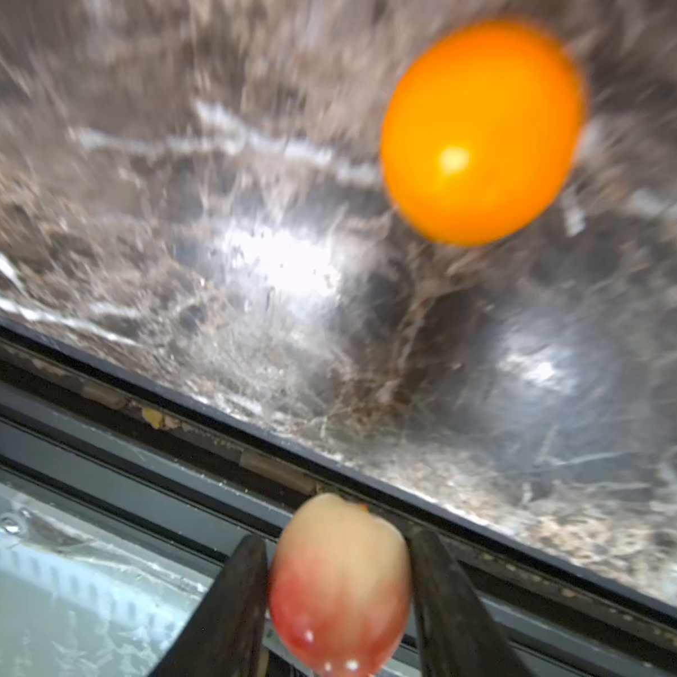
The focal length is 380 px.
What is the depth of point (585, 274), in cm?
9.0
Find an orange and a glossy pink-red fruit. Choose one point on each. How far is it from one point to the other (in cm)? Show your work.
Orange: at (486, 111), depth ~ 5.6 cm
Glossy pink-red fruit: at (339, 570), depth ~ 8.4 cm
Gap in the image plane ~ 8.2 cm
Depth gap = 8.4 - 5.6 = 2.8 cm
Straight-line distance = sqrt(gap in the image plane**2 + depth gap**2) = sqrt(8.2**2 + 2.8**2) = 8.7 cm
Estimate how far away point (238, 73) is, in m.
0.087
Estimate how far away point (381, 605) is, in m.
0.082
